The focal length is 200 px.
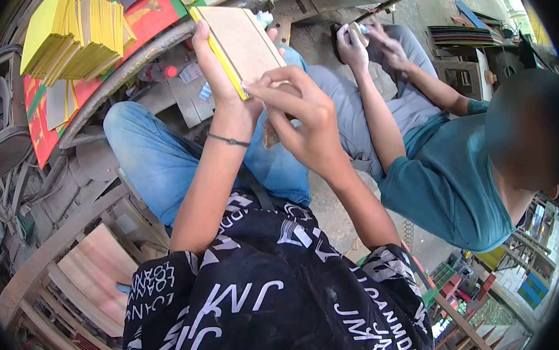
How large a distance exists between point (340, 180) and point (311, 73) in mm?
349

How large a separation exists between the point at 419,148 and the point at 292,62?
1.313 feet

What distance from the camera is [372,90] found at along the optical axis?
400mm

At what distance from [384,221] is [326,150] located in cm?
18.3

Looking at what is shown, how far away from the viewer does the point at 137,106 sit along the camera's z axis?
372 millimetres

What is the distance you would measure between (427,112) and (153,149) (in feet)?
2.36

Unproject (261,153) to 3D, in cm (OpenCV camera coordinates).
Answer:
(-3.6, -4.5, 41.1)

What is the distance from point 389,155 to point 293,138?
0.31m

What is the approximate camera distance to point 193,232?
24.9 cm

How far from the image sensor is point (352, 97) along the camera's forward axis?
1.483ft

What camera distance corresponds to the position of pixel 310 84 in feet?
0.60

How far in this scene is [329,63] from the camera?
959 millimetres

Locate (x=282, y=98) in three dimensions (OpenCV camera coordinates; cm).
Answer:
(0.3, -7.1, 18.0)

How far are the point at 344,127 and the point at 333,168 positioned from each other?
0.978ft

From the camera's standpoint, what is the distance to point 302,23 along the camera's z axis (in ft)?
2.74

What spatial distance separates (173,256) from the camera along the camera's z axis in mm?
235

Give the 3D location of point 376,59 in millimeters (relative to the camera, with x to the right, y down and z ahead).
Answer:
(417, -493, 685)

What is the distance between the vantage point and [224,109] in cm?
20.4
